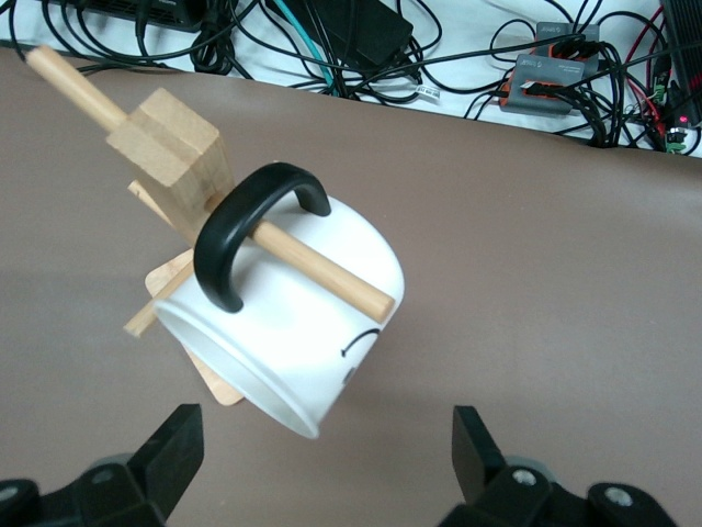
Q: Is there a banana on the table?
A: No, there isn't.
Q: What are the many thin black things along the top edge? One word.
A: Cables
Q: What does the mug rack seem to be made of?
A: It seems to be made of light-colored wood.
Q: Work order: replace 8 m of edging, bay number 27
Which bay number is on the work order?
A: Bay 27
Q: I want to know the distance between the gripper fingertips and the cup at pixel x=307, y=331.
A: 0.039 m.
